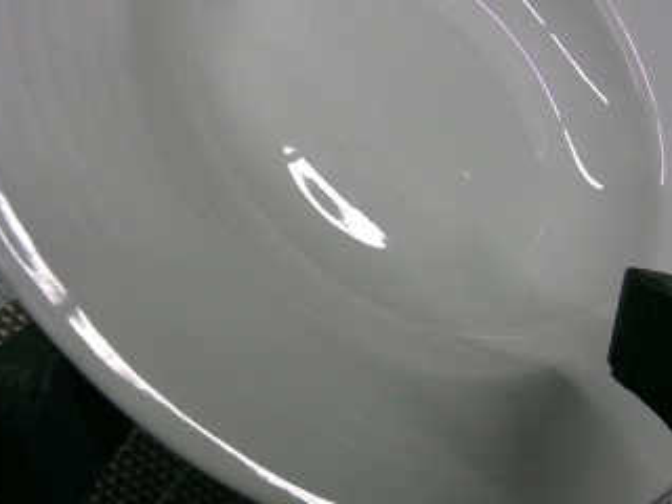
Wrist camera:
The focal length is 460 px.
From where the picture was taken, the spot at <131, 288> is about 6.8 cm away.
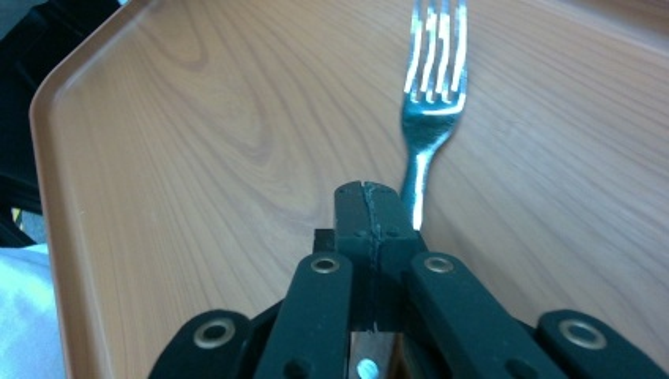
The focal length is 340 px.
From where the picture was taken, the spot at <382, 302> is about 7.8 cm away.
